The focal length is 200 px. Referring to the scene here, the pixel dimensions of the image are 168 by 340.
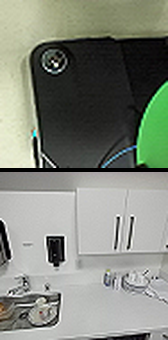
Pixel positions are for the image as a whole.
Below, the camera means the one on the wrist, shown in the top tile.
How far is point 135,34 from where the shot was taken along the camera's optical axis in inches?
33.91

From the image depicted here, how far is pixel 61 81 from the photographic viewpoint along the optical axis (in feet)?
1.536

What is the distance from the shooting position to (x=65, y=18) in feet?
2.665

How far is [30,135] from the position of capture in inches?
28.44

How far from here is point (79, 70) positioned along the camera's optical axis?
0.481 meters

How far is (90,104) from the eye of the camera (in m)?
0.460

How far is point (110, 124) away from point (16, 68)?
17.63 inches

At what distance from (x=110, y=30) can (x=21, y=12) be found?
1.133 ft

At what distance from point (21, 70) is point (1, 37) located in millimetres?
138

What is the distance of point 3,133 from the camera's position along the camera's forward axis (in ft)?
2.351

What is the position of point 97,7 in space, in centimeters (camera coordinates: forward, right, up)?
(84.6, 5.7, 31.7)

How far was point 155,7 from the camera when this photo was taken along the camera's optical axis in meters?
0.909

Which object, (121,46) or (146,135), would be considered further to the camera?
(121,46)

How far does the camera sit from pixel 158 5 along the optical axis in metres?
0.913

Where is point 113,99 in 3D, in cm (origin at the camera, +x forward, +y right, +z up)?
(46.8, 6.8, -3.6)

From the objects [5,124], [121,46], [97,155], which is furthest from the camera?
[5,124]

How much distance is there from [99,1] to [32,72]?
1.758ft

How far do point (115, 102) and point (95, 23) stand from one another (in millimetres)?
467

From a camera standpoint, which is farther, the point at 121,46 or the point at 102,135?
the point at 121,46

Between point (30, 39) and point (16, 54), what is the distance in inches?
2.95

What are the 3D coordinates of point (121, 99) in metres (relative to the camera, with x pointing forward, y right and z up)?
(0.470, 0.090, -0.037)

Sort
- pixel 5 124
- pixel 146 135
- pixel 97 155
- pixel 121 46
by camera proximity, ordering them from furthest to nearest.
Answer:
pixel 5 124 → pixel 121 46 → pixel 97 155 → pixel 146 135
